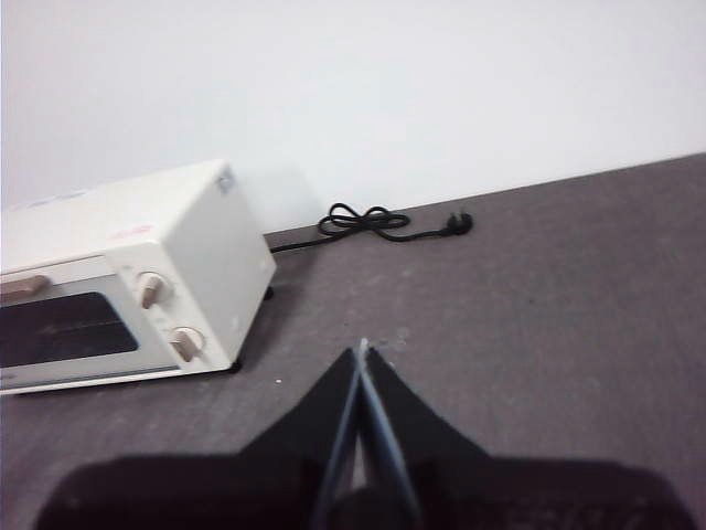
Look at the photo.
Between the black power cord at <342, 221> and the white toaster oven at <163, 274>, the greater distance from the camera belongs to the black power cord.
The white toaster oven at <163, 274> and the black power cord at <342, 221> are 37 cm apart.
